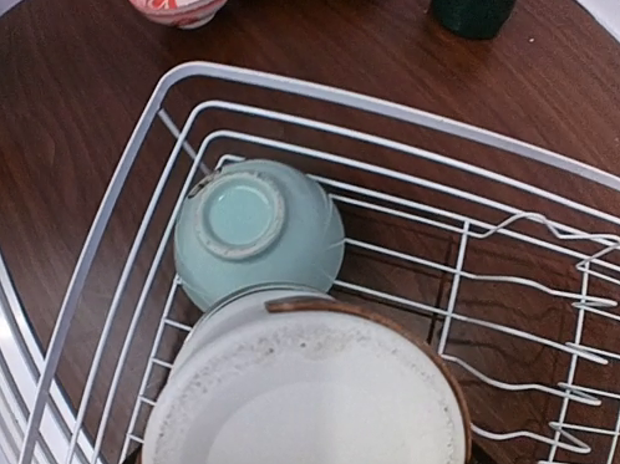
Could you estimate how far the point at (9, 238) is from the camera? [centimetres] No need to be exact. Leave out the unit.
32
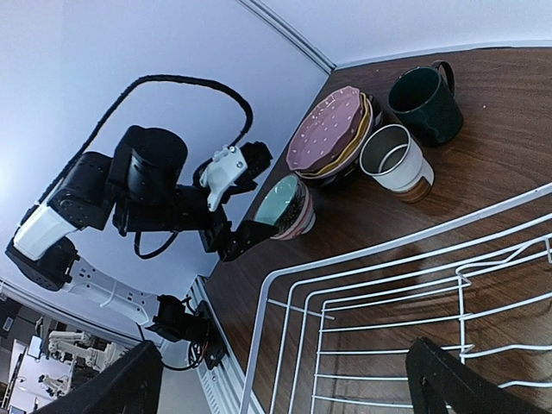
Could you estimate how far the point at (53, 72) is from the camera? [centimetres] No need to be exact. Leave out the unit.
51
